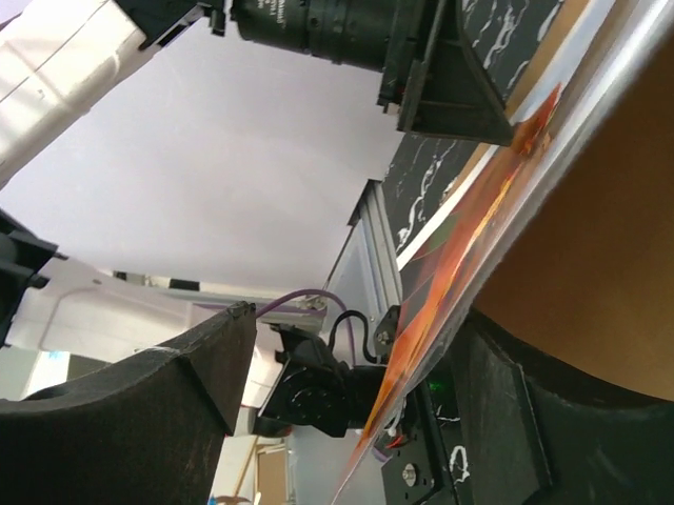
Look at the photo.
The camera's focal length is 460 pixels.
How far off is point (56, 269) from point (133, 335) in inches? -> 2.9
Distance of point (297, 118) from camera < 40 inches? -> Yes.
Is distance camera to point (541, 97) smaller than 25 inches? -> Yes.
what depth is point (555, 230) at
I need it in inches. -> 11.4
